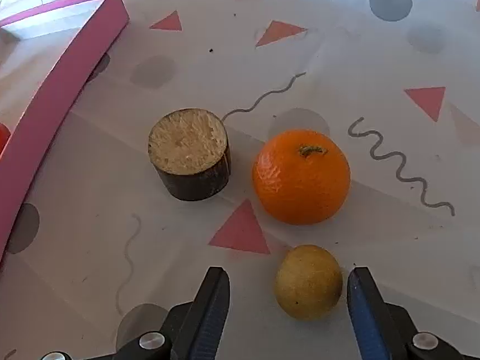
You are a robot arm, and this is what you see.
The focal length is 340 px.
If a tool sweeps the small yellow fruit at pixel 309,284 rightward in the camera image, does the small yellow fruit at pixel 309,284 get closer to the dark cut cylinder at pixel 188,149?
(A) no (B) yes
=> A
Reading the picture downward from its upper edge, which comes last, the small yellow fruit at pixel 309,284 or the dark cut cylinder at pixel 188,149?
(A) the small yellow fruit (B) the dark cut cylinder
=> A
From the camera's view, to catch the dark cut cylinder at pixel 188,149 before it topples sideways into the small yellow fruit at pixel 309,284, put the support on its right or left side?
(A) left (B) right
=> B
If you cut the photo in half but wanted to keep the part of the pink-rimmed tray at pixel 22,76, which half would you throw away, right or left?
(A) left (B) right
=> B
For a narrow frame that holds only half the photo, left or right, which half should go in so the part of the pink-rimmed tray at pixel 22,76 is included?
(A) left (B) right
=> A
